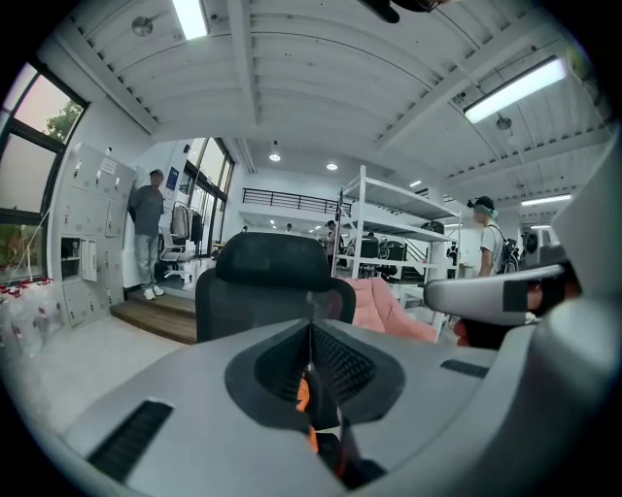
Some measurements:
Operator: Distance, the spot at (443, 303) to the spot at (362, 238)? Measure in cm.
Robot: 151.4 cm.
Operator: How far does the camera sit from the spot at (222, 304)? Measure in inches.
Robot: 16.1 in.
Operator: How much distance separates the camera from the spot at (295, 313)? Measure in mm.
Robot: 429 mm.
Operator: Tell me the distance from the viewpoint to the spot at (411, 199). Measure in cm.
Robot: 164.2 cm.
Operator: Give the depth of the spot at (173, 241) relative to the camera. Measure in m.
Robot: 2.425 m.
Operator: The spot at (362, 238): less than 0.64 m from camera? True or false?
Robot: False.
